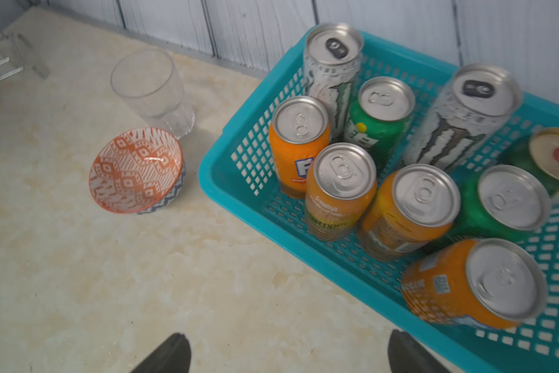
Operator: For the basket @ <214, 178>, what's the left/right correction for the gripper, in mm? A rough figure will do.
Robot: About 78 mm left, I think.
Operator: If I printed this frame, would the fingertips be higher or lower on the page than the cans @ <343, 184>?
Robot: In the frame, the fingertips appear lower than the cans @ <343, 184>.
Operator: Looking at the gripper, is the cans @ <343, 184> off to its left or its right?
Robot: The cans @ <343, 184>? right.
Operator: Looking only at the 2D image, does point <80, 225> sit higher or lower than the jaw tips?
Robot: In the 2D image, point <80, 225> appears higher than the jaw tips.
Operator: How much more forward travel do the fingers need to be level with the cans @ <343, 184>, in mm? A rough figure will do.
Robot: That'd be 131 mm.
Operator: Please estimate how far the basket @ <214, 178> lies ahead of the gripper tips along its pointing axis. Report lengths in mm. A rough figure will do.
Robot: 155 mm along the approach axis.
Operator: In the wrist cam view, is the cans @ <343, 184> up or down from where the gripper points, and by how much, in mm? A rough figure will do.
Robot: You need 8 mm up.
